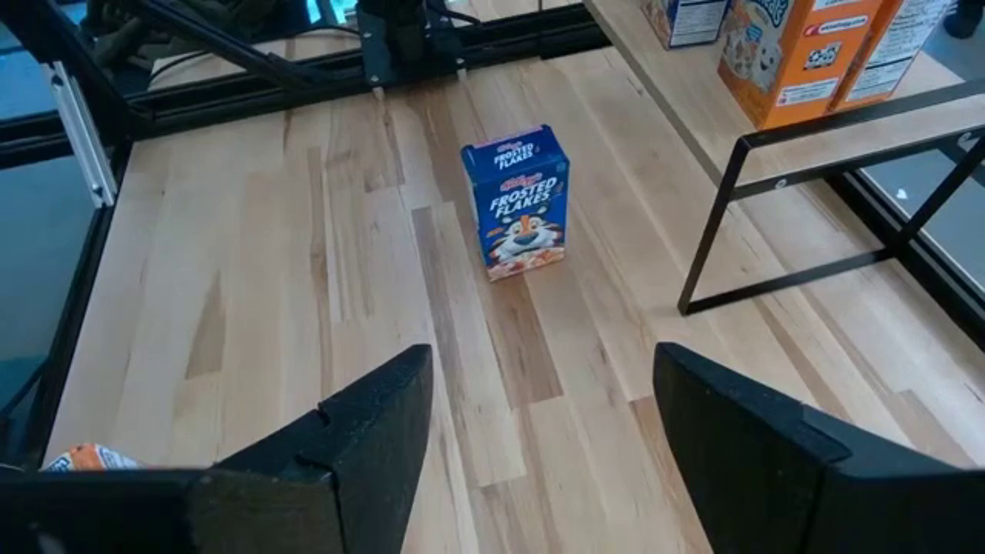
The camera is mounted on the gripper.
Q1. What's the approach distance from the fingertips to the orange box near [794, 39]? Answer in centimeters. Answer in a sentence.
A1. The remaining forward travel before the fingers are even with the orange box near [794, 39] is 20.8cm.

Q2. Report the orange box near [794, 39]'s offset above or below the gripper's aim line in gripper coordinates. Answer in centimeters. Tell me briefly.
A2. Shift 8.3cm up.

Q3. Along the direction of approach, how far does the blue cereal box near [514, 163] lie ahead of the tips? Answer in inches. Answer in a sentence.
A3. Only counting the approach direction, the blue cereal box near [514, 163] is forward of the fingertip plane by 10.6in.

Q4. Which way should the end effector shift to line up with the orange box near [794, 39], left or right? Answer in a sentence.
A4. With the gripper as reference, the orange box near [794, 39] sits to the right.

